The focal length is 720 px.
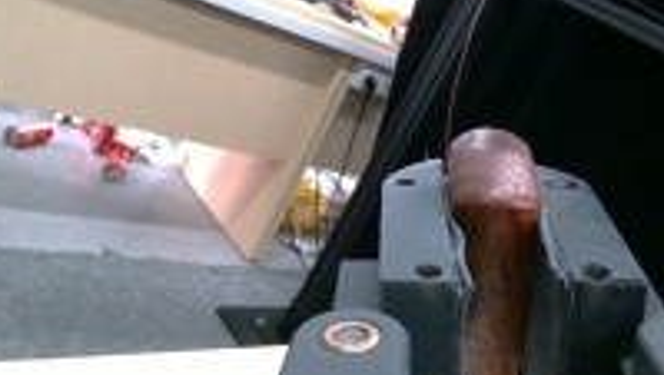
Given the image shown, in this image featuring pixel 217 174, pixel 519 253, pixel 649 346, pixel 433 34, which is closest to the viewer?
pixel 649 346

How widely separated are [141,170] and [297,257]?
1.876 feet

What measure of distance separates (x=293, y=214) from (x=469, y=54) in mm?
958

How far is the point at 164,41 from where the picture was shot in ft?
5.42

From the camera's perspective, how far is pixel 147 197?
2.22 metres

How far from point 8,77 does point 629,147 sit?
123.9cm

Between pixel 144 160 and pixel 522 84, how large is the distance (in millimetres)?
1399

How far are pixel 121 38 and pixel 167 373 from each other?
4.006 feet

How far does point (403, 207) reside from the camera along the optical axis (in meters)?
0.10

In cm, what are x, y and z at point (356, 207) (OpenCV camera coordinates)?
(6.2, 4.6, 167.7)

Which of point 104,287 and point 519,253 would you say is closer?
point 519,253

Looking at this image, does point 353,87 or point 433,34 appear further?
point 353,87

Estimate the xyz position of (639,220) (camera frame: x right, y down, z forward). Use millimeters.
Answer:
(569, 62, 1276)

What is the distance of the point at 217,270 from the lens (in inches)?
79.55

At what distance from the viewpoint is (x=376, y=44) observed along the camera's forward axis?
192.5cm

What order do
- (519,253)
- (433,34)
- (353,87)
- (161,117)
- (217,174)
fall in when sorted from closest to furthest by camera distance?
(519,253), (433,34), (161,117), (353,87), (217,174)

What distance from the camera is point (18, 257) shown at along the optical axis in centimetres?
169.2

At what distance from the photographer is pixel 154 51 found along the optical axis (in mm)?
1656

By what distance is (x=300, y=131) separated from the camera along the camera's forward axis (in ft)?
6.55

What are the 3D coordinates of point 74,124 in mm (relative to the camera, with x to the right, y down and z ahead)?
(-828, -206, 2449)

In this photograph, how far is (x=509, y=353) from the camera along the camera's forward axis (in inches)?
4.06

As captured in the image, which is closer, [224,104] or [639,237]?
[639,237]

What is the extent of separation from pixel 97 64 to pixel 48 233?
0.47 m
